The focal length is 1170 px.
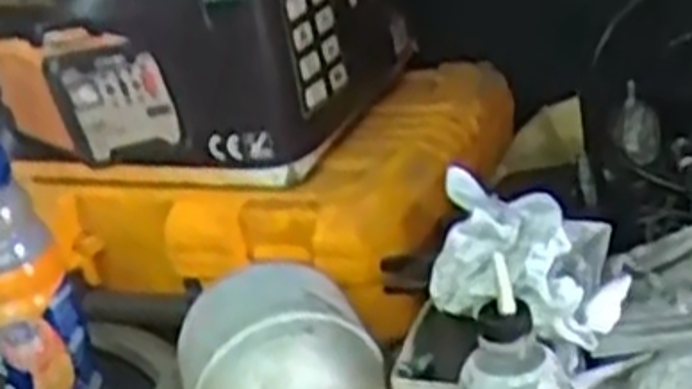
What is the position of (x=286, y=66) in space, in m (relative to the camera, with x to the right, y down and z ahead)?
(-0.041, -0.089, 0.824)

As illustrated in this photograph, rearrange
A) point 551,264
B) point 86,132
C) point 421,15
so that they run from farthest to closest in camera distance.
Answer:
point 421,15 → point 86,132 → point 551,264

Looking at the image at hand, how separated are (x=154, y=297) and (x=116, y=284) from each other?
0.054 meters

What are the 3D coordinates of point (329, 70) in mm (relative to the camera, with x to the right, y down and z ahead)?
(-12, -90, 852)

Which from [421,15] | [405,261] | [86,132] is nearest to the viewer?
[405,261]

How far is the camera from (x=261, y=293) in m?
0.756

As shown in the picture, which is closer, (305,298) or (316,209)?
(305,298)

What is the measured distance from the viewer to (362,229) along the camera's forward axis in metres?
0.791

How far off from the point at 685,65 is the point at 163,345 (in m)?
0.450

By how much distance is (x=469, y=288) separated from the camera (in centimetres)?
70.2

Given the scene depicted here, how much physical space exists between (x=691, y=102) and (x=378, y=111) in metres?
0.263

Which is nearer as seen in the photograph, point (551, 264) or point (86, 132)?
point (551, 264)

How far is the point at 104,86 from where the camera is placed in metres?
0.855

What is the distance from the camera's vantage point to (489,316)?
62.8 cm

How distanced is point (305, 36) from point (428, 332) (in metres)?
0.228

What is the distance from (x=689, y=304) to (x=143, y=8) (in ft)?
1.338

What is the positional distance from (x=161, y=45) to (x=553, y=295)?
0.329m

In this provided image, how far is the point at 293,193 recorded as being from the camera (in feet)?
2.737

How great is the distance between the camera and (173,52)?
2.684ft

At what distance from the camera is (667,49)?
34.69 inches

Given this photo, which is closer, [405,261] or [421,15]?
[405,261]

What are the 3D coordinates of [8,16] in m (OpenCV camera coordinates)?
(-0.238, -0.126, 0.859)

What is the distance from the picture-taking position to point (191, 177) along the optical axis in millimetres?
870
